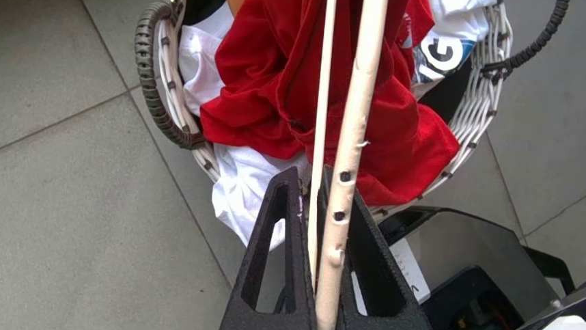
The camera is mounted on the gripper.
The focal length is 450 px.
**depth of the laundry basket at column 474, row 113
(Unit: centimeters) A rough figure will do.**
roughly 52 cm

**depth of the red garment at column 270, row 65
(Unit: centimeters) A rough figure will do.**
roughly 38 cm

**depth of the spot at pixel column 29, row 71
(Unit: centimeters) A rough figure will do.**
roughly 65 cm

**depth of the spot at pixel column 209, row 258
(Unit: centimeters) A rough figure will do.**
roughly 74 cm

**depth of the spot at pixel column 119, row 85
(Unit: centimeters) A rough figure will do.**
roughly 70 cm

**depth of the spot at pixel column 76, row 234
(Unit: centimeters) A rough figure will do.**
roughly 67 cm

